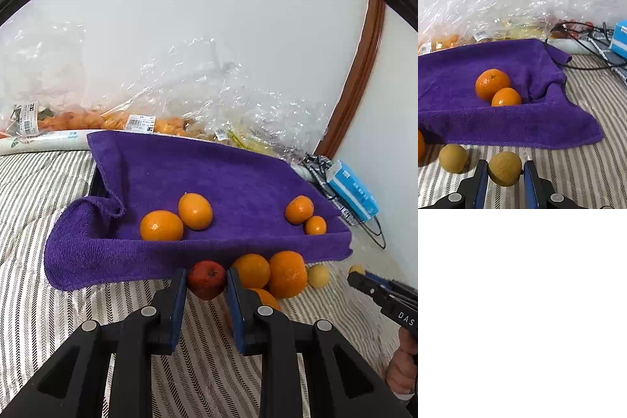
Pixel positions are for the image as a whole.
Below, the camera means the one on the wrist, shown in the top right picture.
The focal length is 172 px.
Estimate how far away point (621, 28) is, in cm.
20.3
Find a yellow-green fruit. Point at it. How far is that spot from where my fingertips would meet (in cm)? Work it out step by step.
Where the fingertips would meet: at (507, 168), depth ~ 12.9 cm
Yellow-green fruit: at (505, 168), depth ~ 11.0 cm
Forward = object depth - fingertip depth = 11.0 - 12.9 = -1.9 cm
Right of the fingertips ~ -0.2 cm
Down from the fingertips ~ -0.6 cm
Distance = sqrt(forward**2 + right**2 + down**2) = sqrt((-1.9)**2 + (-0.2)**2 + (-0.6)**2) = 2.0 cm
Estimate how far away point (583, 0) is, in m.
0.311
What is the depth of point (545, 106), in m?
0.147
